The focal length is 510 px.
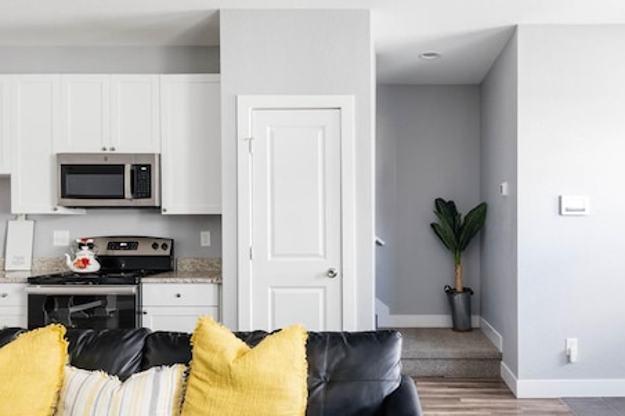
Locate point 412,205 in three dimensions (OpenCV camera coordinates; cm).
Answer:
(104, -3, 520)

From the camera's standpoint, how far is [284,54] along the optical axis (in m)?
3.53

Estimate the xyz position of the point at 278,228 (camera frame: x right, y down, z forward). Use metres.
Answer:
(-0.22, 0.14, 3.51)

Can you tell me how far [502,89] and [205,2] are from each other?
7.78 feet

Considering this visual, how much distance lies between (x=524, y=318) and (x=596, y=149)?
1.32 m

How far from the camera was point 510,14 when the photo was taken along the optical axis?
3.46 m

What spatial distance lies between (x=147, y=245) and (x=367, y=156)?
78.4 inches

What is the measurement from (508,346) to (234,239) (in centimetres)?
224

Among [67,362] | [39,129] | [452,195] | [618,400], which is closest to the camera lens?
[67,362]

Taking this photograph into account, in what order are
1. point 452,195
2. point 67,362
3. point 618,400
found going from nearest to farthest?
point 67,362, point 618,400, point 452,195

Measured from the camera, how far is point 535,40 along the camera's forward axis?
3.59 m

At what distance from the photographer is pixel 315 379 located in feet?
6.60

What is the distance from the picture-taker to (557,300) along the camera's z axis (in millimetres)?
3499

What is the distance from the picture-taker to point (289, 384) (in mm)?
1845

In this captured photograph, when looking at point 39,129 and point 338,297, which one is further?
point 39,129

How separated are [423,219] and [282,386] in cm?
361

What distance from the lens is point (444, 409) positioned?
3.27 m

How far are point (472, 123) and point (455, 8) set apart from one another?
1945 mm

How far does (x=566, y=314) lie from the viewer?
349 centimetres

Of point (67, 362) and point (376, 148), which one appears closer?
point (67, 362)

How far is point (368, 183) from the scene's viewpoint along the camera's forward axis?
345cm

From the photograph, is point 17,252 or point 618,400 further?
point 17,252

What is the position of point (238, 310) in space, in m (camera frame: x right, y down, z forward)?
(-0.50, 0.70, 3.51)
